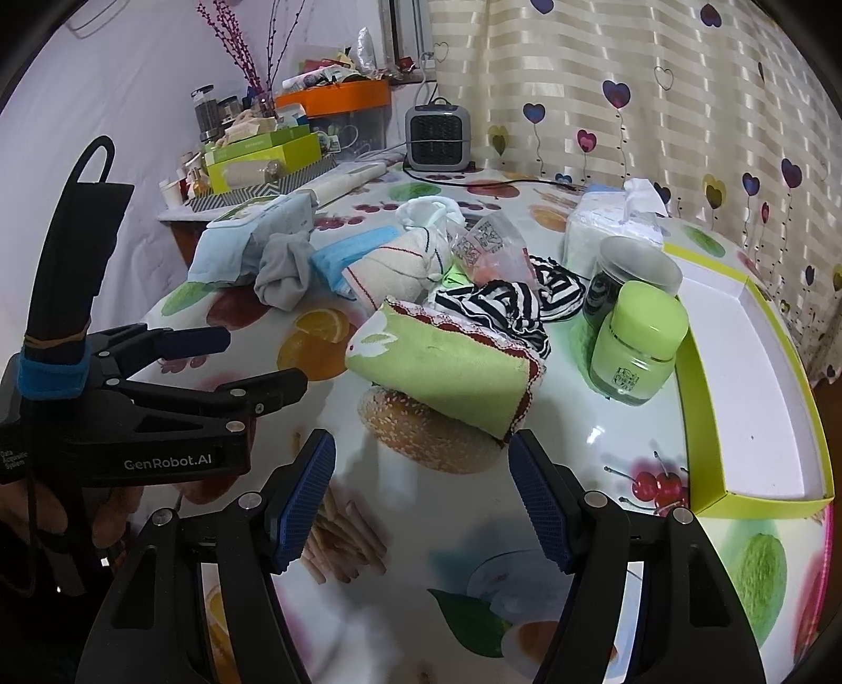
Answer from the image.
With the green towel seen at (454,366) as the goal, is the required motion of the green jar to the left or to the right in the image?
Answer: left
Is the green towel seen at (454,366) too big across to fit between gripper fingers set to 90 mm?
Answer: no
